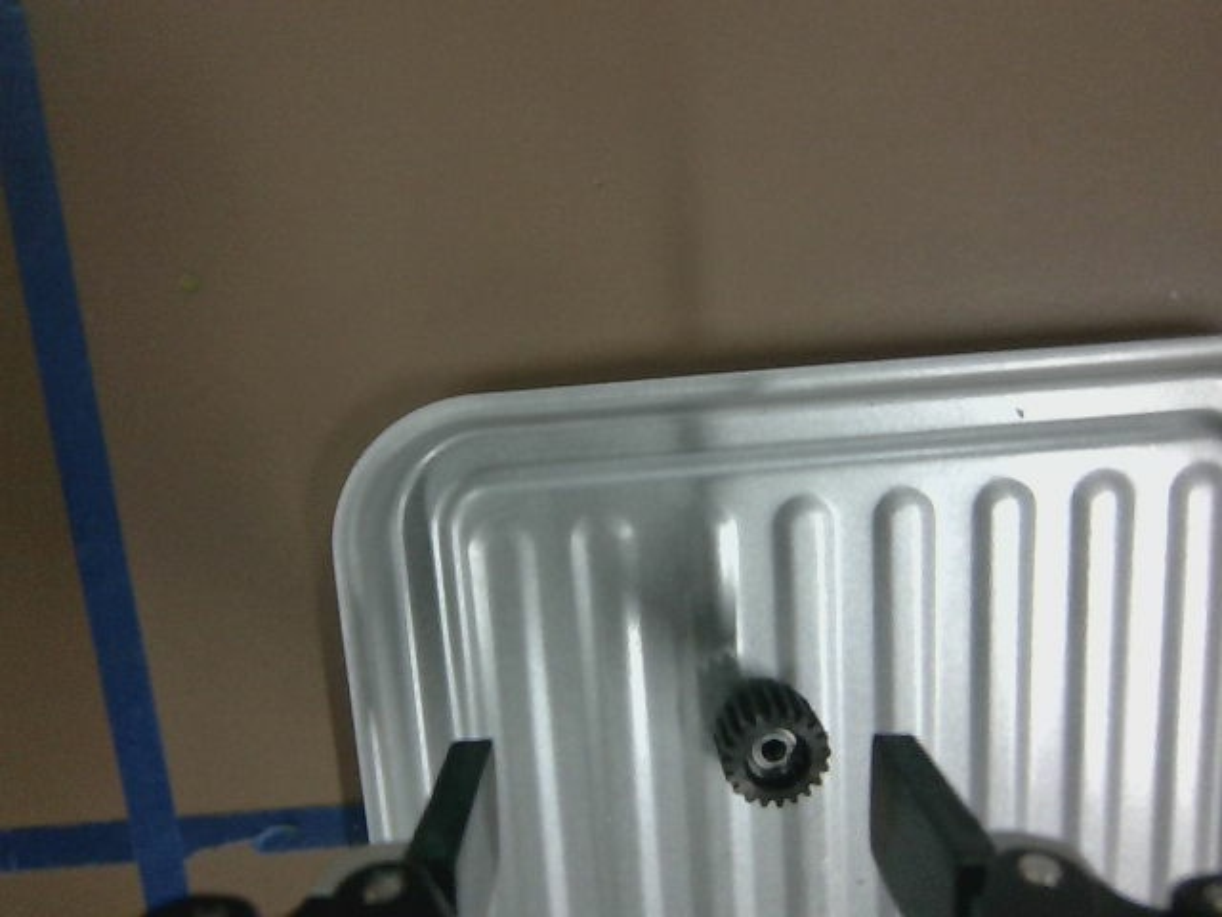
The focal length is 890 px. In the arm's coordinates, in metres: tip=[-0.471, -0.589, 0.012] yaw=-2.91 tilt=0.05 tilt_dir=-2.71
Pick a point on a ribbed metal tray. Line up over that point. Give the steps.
Ribbed metal tray: at (575, 554)
Going straight down, the gripper lands at: (667, 728)
Gap right in the image ≈ -0.018 m
Gap up in the image ≈ 0.038 m
Image right, in the arm's axes = (cos(yaw), sin(yaw)) = (cos(-2.91), sin(-2.91)) = (-0.973, -0.230)
Image up, in the arm's axes = (-sin(yaw), cos(yaw)) = (0.230, -0.973)
Move = gap right × image right + gap up × image up = -0.018 × (-0.973, -0.230) + 0.038 × (0.230, -0.973) = (0.026, -0.033) m
Target = tip + move = (-0.471, -0.589) + (0.026, -0.033) = (-0.445, -0.622) m
Distance to move = √(0.026² + (-0.033)²) = 0.042 m
Lined up to begin with (within 0.02 m)? 0.042 ≥ 0.02, so no
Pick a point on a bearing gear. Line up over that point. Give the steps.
Bearing gear: at (768, 747)
Going straight down, the gripper lands at: (667, 728)
Gap right in the image ≈ 0.019 m
Gap up in the image ≈ -0.001 m
Image right, in the arm's axes = (cos(yaw), sin(yaw)) = (cos(-2.91), sin(-2.91)) = (-0.973, -0.230)
Image up, in the arm's axes = (-sin(yaw), cos(yaw)) = (0.230, -0.973)
Move = gap right × image right + gap up × image up = 0.019 × (-0.973, -0.230) + (-0.001) × (0.230, -0.973) = (-0.019, -0.003) m
Target = tip + move = (-0.471, -0.589) + (-0.019, -0.003) = (-0.490, -0.592) m
Distance to move = √((-0.019)² + (-0.003)²) = 0.019 m
Lined up to begin with (within 0.02 m)? 0.019 < 0.02, so yes
